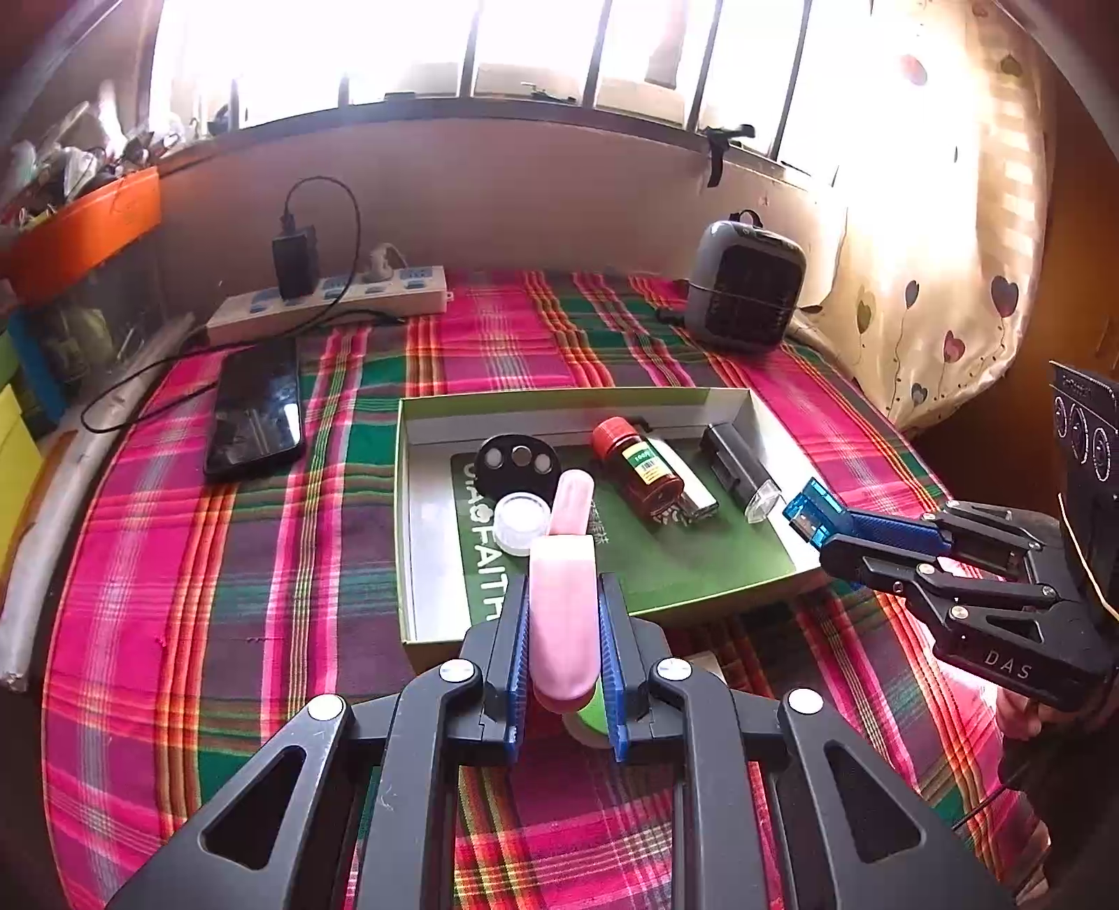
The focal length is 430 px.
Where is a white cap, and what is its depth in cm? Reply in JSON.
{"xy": [522, 522], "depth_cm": 20.2}
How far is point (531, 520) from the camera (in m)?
0.203
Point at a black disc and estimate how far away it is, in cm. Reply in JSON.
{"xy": [518, 463], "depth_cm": 22.2}
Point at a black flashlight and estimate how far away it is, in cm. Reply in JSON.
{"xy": [742, 473], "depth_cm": 24.2}
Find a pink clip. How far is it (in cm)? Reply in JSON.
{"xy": [564, 617], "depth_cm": 10.3}
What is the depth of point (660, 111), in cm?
38.2
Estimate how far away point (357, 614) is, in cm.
17.7
